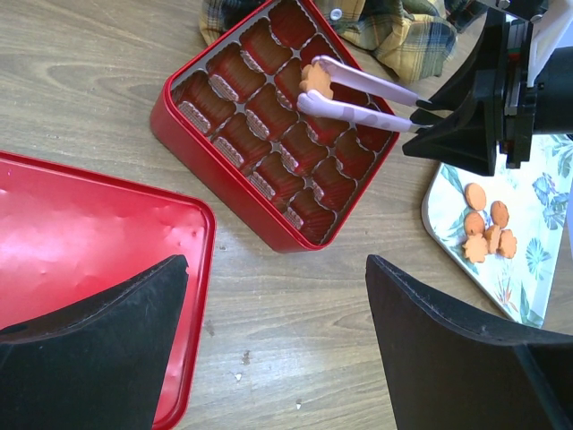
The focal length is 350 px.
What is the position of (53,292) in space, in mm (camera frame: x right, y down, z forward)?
(-168, 52, 247)

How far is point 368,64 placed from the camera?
1.474 ft

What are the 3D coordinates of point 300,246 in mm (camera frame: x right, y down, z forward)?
(10, 23, 300)

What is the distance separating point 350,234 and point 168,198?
0.200m

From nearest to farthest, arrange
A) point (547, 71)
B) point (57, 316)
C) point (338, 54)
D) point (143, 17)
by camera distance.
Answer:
point (57, 316) → point (547, 71) → point (143, 17) → point (338, 54)

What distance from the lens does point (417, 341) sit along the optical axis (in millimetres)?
90

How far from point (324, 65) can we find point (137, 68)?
0.530ft

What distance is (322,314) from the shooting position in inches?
14.14

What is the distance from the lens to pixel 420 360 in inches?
3.46

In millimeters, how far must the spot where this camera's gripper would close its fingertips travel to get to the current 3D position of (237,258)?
178

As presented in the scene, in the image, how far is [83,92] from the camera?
27.6cm

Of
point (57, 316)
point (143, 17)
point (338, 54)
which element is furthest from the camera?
point (338, 54)

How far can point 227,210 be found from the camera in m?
0.324

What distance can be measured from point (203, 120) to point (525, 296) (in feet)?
1.822

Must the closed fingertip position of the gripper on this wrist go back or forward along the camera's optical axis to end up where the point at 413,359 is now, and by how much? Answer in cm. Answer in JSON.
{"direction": "back", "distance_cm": 5.6}

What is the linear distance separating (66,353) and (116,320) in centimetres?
2.0

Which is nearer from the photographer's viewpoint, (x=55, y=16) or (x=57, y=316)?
(x=57, y=316)

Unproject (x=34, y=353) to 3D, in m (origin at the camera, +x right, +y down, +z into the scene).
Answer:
(-0.046, 0.024, 0.063)

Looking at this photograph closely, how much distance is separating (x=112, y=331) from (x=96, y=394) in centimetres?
1.5

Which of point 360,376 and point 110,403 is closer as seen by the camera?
point 110,403

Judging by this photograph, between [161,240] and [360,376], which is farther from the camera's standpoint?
[360,376]

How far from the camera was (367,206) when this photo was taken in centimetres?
41.2

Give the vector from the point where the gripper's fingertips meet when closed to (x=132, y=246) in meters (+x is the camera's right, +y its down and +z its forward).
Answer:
(-0.118, 0.003, 0.129)

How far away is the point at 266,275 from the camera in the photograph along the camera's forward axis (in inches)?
13.14

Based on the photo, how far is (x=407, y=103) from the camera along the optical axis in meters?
0.311

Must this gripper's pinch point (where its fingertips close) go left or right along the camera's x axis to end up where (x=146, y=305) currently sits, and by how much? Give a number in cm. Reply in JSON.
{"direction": "left", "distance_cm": 3.9}

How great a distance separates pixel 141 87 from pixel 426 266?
381 millimetres
